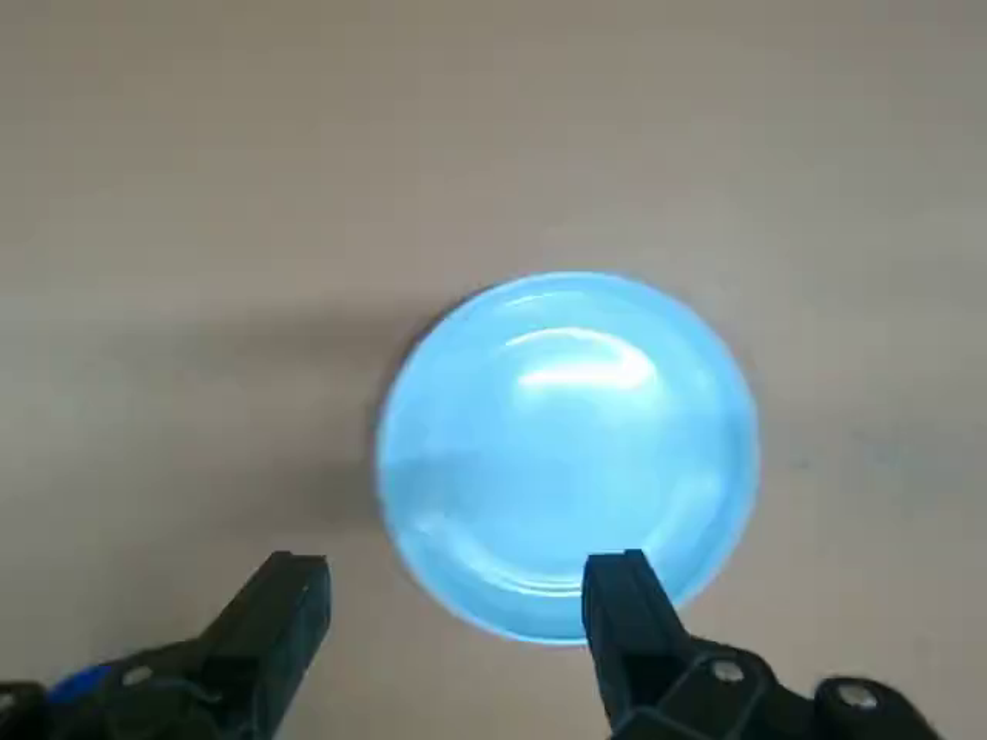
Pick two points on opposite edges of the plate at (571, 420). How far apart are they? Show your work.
True size: about 20.1 cm
Edges: (386, 523), (746, 385)
Size in the image = sqrt((746 - 386)^2 + (523 - 385)^2) = 386 px
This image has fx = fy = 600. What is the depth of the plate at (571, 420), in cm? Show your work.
Distance from the camera = focal length * true size / size in the image = 600 * 20.1 / 386 = 31.2 cm
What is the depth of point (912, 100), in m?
0.328
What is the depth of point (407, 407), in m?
0.307
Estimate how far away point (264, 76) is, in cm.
30.4
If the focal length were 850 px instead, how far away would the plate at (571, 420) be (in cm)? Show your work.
Distance from the camera = focal length * true size / size in the image = 850 * 20.1 / 386 = 44.3 cm
